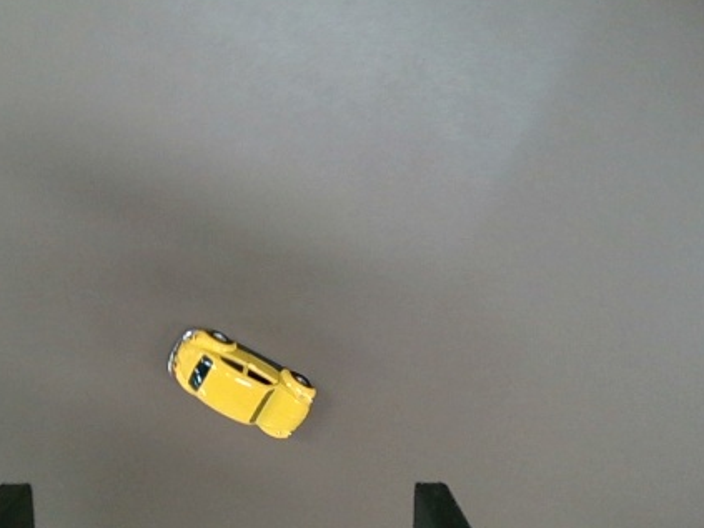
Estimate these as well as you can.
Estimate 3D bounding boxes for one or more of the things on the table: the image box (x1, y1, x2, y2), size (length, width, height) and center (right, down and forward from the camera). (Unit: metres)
- yellow toy car: [168, 330, 316, 438], [0.105, 0.045, 0.038], [-0.080, 0.083, 0.462] m

